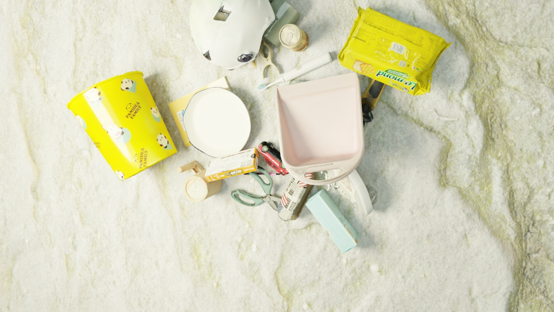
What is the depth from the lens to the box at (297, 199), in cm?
110.5
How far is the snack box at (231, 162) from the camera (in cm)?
112.4
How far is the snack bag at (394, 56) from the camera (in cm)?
97.7
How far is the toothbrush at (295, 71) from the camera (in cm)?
109.4
